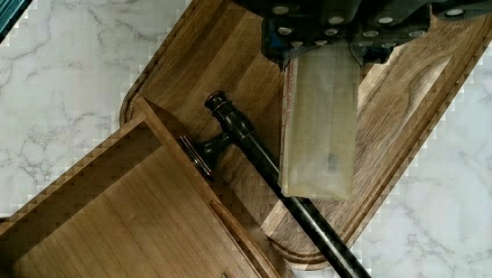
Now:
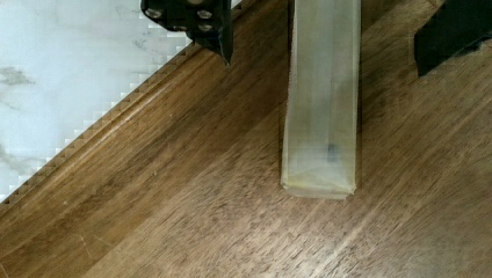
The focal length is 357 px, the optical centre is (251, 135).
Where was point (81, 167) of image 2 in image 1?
[190, 25]
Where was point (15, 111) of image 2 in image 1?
[141, 15]
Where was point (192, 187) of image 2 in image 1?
[244, 19]
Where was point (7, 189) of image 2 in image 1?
[151, 50]
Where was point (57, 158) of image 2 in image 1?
[176, 24]
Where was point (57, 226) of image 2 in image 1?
[188, 52]
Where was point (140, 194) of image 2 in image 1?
[222, 28]
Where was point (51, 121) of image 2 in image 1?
[162, 14]
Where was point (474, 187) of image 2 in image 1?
out of view
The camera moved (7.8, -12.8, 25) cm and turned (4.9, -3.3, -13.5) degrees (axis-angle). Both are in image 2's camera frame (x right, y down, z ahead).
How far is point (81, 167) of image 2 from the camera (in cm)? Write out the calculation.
Same point in image 1: (190, 25)
Lens distortion: small
Without the rotation = (190, 25) rotated by (-4.9, 3.3, 13.5) degrees = (235, 50)
Shift in x = 235 - 81 = 154 px
Pixels from centre = 235 - 251 = -16 px
Depth = (focal length * move right - pixels from centre * move ahead) / shift = (357 * 7.8 - (-16) * 25) / 154 = (2784.6 - (-400)) / 154 = 3184.6 / 154 = 20.7 cm
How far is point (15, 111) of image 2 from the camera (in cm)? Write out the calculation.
Same point in image 1: (141, 15)
Lens distortion: small
Without the rotation = (141, 15) rotated by (-4.9, 3.3, 13.5) degrees = (192, 30)
Shift in x = 192 - 15 = 177 px
Pixels from centre = 192 - 251 = -59 px
Depth = (focal length * move right - pixels from centre * move ahead) / shift = (357 * 7.8 - (-59) * 25) / 177 = (2784.6 - (-1475)) / 177 = 4259.6 / 177 = 24.1 cm
